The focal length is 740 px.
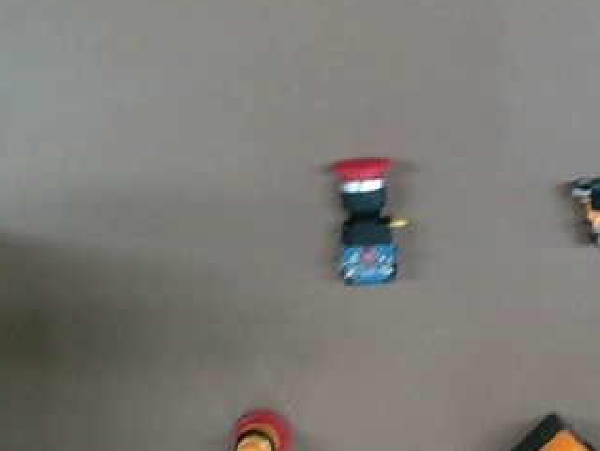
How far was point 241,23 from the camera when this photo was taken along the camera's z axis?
48.1 cm

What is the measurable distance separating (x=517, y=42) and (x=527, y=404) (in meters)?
0.240

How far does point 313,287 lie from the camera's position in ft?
1.627

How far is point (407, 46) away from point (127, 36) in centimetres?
18.2

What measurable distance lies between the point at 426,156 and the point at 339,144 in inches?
2.25

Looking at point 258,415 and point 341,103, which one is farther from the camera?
point 258,415

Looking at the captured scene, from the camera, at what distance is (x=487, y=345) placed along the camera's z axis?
1.583ft

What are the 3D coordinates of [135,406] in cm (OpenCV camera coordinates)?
(-11.4, 12.8, 52.8)

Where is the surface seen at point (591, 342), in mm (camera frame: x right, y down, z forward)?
(195, 78, 471)

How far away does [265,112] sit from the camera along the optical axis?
48.6 cm

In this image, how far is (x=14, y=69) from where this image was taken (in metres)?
0.509

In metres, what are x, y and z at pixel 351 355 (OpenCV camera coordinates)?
(0.036, 0.089, 0.498)

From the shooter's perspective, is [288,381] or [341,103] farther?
[288,381]

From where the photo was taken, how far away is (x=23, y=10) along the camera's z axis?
19.79 inches

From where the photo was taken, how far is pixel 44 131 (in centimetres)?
51.1

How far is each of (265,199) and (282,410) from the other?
0.480 feet

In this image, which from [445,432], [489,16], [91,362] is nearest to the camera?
[489,16]

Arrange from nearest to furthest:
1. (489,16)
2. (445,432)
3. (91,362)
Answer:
(489,16) < (445,432) < (91,362)

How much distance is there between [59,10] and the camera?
19.64 inches

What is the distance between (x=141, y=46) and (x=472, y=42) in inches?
8.44

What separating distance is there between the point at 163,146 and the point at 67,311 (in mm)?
135

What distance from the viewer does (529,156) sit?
462 mm
